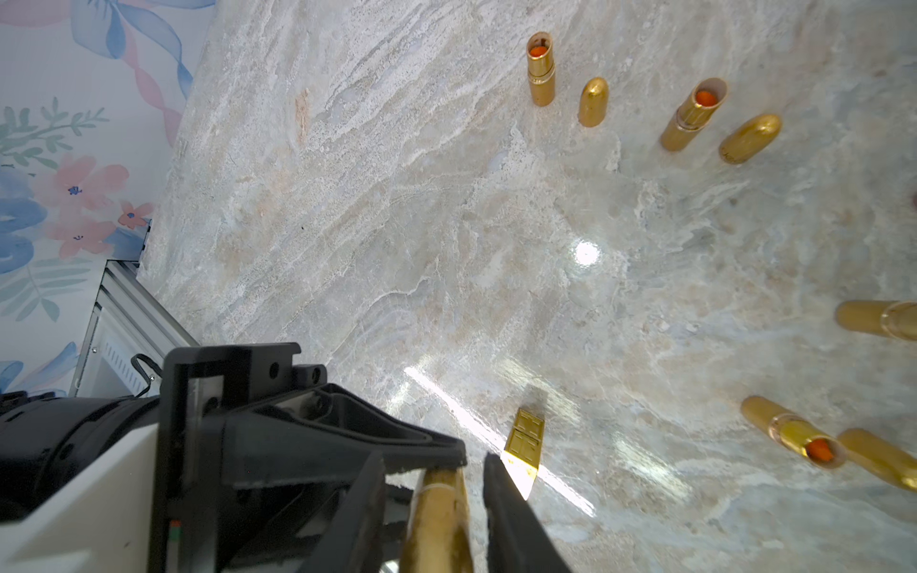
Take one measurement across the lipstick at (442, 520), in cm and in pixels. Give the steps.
Physical size ≈ 1.6 cm
Edge pixels: (409, 520), (468, 520)
Apparent size = 468 - 409 = 59 px
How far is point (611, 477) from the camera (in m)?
0.247
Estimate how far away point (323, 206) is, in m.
0.346
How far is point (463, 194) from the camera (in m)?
0.289
